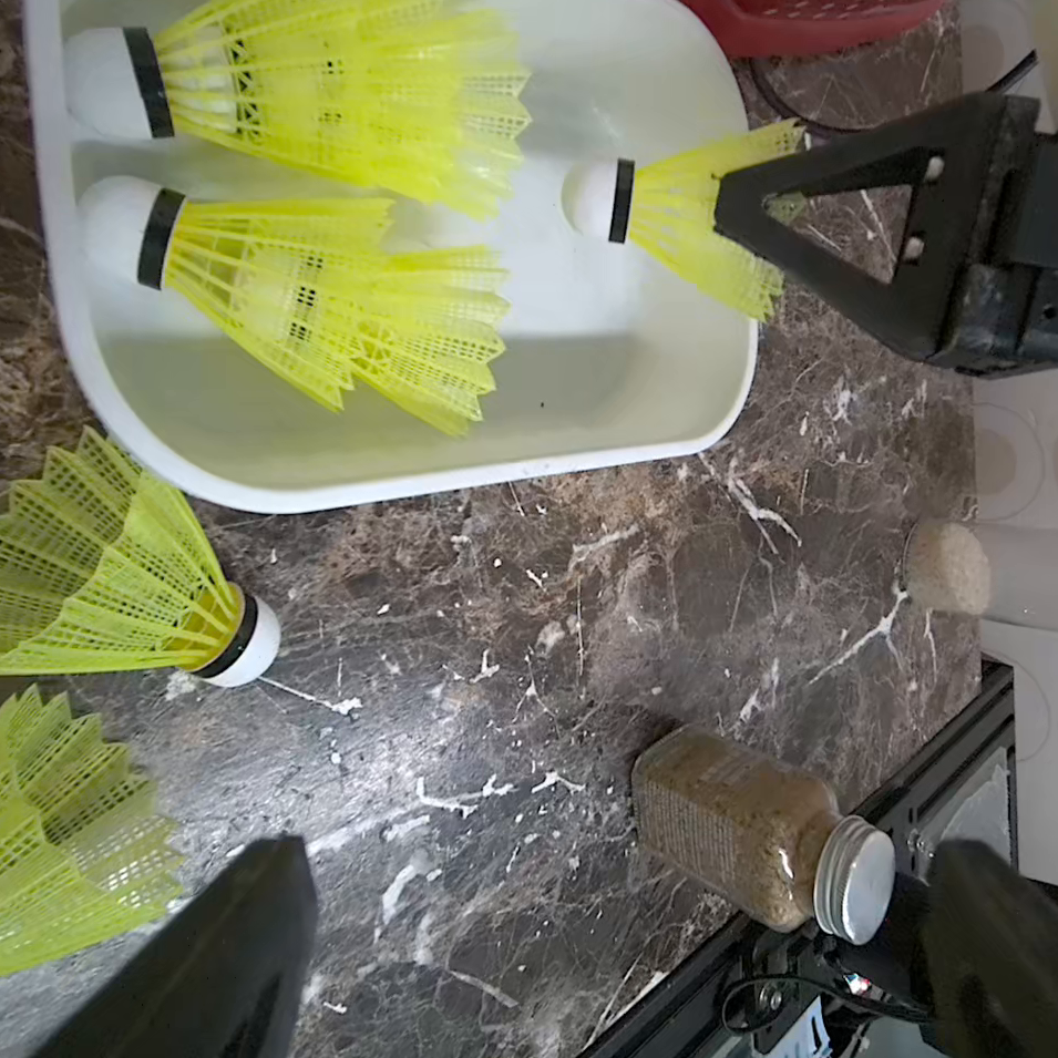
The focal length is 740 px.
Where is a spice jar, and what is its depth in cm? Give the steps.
Pixel: (740, 819)
Edges: (724, 894), (805, 774)
Span in pixels = √((805 - 724)² + (894 - 774)²) = 145 px
Physical span ≈ 6.0 cm
Distance = focal length · physical span / span in pixels = 740 · 6.0 / 145 = 30.6 cm
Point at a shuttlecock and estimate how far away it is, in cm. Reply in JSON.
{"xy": [39, 860], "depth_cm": 16.7}
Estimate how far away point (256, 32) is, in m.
0.205
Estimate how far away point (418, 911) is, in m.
0.292
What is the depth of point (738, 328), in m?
0.317
